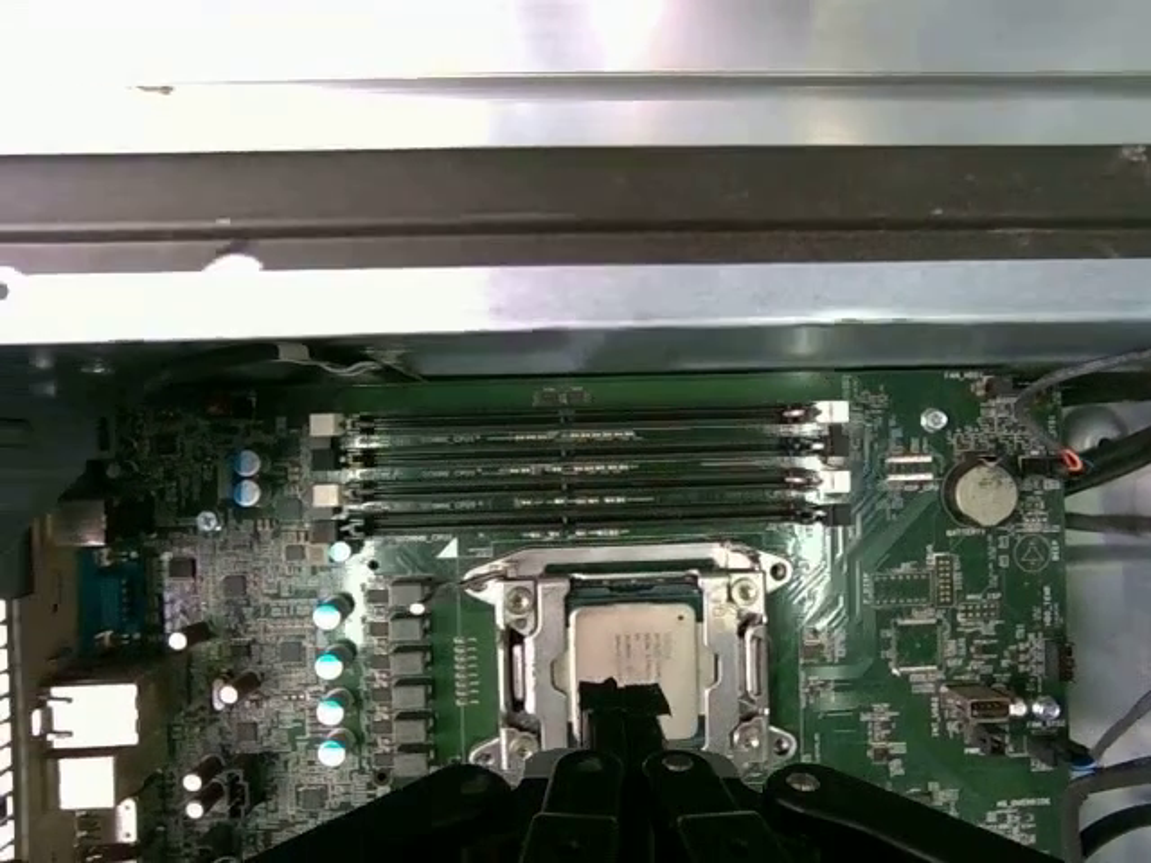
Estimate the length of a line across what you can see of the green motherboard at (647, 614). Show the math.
Real span ≈ 28.7 cm
Edge pixels: (164, 620), (1065, 609)
Apparent span = sqrt((1065 - 164)^2 + (620 - 609)^2) = 901 px
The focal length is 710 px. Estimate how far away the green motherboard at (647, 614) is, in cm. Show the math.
Distance from the camera = focal length * real span / apparent span = 710 * 28.7 / 901 = 22.6 cm
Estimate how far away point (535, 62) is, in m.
0.240
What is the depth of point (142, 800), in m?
0.205
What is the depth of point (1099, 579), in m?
0.246
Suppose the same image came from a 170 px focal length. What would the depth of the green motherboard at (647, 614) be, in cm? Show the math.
Distance from the camera = focal length * real span / apparent span = 170 * 28.7 / 901 = 5.4 cm
